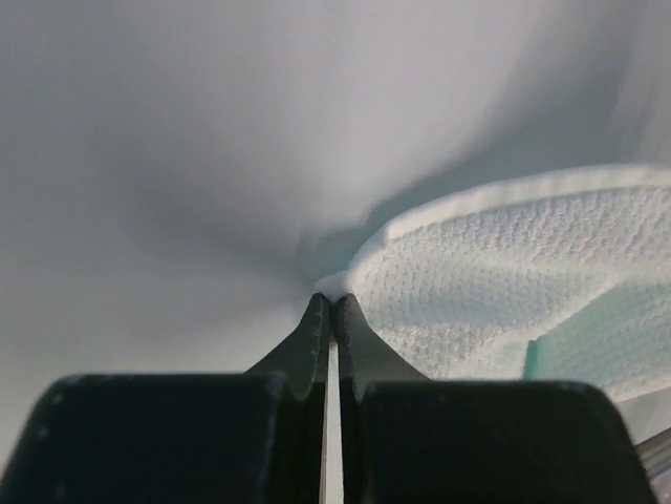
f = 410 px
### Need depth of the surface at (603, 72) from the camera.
196mm.

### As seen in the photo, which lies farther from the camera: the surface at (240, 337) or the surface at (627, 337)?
The surface at (627, 337).

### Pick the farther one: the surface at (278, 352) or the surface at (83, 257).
The surface at (83, 257).

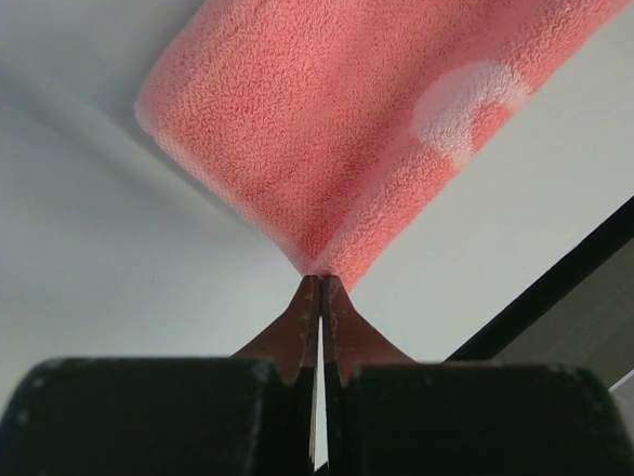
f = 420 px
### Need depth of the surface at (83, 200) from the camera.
174mm.

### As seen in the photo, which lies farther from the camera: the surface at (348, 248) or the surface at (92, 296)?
The surface at (92, 296).

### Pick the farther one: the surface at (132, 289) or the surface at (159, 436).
The surface at (132, 289).

